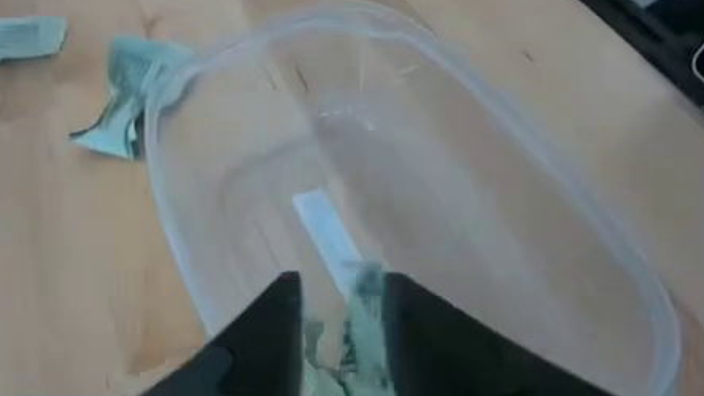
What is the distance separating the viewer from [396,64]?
22.1 cm

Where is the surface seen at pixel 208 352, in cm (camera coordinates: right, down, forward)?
(-2.0, 2.1, 6.8)

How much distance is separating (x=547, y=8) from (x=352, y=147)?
11.9cm

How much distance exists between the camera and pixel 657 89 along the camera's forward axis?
219 millimetres

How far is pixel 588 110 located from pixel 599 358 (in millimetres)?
98

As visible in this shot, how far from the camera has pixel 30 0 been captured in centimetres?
23.5

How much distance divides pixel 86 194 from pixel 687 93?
0.23 m

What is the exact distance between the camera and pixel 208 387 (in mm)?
59

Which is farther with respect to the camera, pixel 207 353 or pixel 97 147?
pixel 97 147

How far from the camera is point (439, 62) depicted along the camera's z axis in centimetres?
22.3

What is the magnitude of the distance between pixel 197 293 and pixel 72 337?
0.136 feet

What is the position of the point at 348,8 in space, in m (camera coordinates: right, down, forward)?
(-0.002, -0.087, 0.239)

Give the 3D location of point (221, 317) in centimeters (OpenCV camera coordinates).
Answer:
(-4.2, 3.8, 16.0)

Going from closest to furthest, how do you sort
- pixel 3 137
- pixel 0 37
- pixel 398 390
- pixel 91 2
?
pixel 398 390 < pixel 3 137 < pixel 0 37 < pixel 91 2

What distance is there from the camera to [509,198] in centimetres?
18.8

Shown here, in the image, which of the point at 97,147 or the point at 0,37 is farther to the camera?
the point at 0,37

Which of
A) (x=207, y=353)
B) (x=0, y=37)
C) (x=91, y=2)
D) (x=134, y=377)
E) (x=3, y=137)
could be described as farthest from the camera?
(x=91, y=2)

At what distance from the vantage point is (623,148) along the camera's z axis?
202 millimetres

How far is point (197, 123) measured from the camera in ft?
0.66

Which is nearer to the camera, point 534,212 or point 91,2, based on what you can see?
point 534,212

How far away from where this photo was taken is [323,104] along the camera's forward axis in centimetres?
20.8

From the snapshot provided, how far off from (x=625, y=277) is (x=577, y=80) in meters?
0.09

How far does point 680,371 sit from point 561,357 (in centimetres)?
3.4
